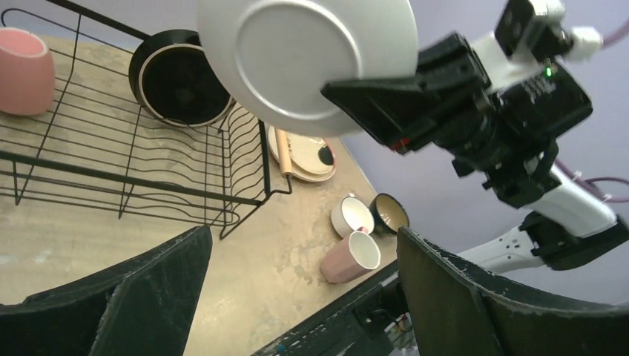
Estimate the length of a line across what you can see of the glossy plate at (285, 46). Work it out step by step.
Real size ≈ 18.3 cm
Opposite edges: (213, 68), (415, 68)
Apparent size = 415 - 213 = 202 px
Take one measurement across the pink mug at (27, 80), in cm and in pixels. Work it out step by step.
Real size ≈ 12.1 cm
Opposite edges: (27, 31), (27, 115)
Apparent size = 115 - 31 = 84 px
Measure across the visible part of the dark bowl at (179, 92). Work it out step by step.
Real size ≈ 17.7 cm
Opposite edges: (151, 36), (197, 124)
Apparent size = sqrt((197 - 151)^2 + (124 - 36)^2) = 99 px
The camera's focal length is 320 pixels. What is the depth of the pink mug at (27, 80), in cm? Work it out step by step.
Distance = focal length * real size / apparent size = 320 * 12.1 / 84 = 46.1 cm
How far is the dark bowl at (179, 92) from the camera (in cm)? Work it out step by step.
Distance = focal length * real size / apparent size = 320 * 17.7 / 99 = 57.2 cm
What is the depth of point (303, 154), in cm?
83.0
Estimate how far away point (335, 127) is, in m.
0.32
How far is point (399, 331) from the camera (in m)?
0.70
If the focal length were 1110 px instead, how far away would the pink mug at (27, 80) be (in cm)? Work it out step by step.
Distance = focal length * real size / apparent size = 1110 * 12.1 / 84 = 159.9 cm
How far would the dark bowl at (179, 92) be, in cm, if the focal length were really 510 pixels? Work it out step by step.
Distance = focal length * real size / apparent size = 510 * 17.7 / 99 = 91.2 cm
